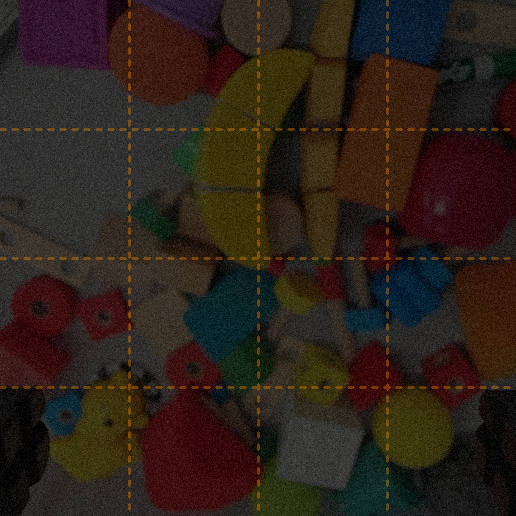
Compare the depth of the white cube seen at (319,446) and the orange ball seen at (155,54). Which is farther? the white cube
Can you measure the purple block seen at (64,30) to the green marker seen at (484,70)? approximately 268 mm
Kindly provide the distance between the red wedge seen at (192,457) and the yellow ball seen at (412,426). approximately 160 mm
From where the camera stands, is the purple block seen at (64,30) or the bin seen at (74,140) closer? the purple block
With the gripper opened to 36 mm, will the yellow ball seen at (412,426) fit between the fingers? no
